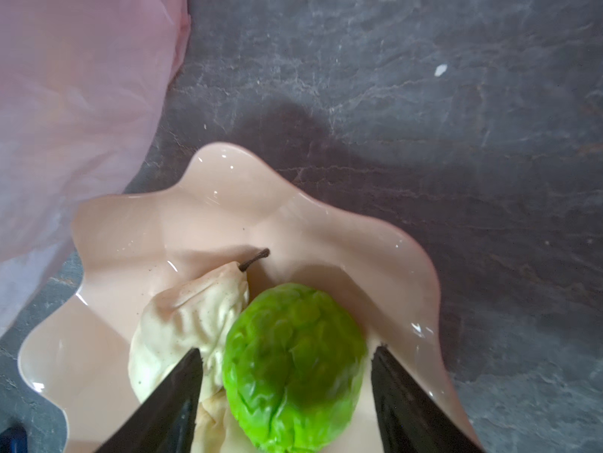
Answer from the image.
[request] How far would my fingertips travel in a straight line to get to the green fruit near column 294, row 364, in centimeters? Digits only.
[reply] 1.4
